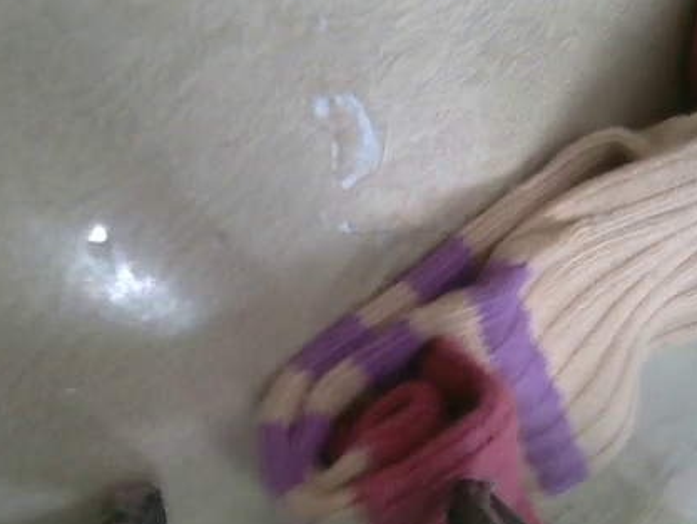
How much distance lies between the point at 114,97 and the point at 109,174, point to point (m)? Answer in a sentence. I'd say 0.008 m.
How far into the scene is the point at 579,178, counting from the camera (m)? Answer in a sentence. The depth is 0.119 m.
how far apart the point at 667,25 and the point at 517,221
[m] Answer in a sentence. It comes to 0.049 m.
depth of the point at 517,221
[m] Tell me briefly. Looks like 0.113 m.
Give me the range from the camera to the point at 667,25. [m] Answer in a sentence. The camera is 0.125 m from the point at 667,25.
am i right that the point at 427,97 is further from camera than the point at 114,97 yes
Along the viewing direction, how far away is the point at 109,174 (m)? Answer in a sentence. The point at 109,174 sits about 0.068 m away.
Give me the depth of the point at 286,35. [m] Tell me briefly. 0.075 m, roughly.
